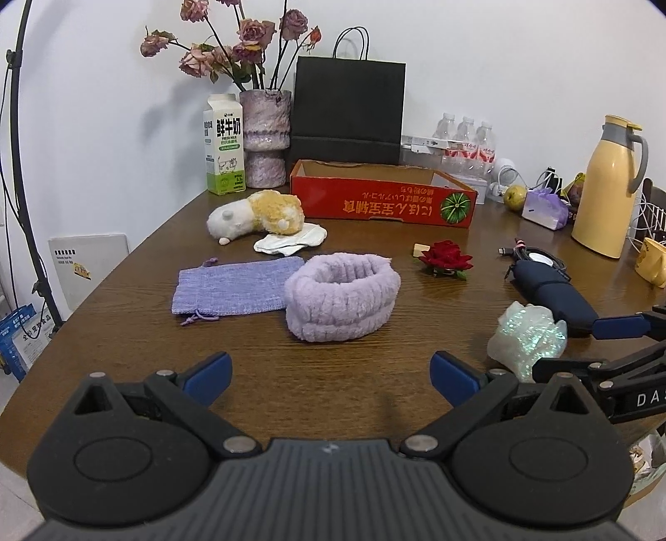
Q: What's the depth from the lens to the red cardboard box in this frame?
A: 19.2 inches
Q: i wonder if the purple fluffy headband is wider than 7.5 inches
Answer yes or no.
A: no
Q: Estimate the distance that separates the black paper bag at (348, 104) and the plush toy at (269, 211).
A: 15.8 inches
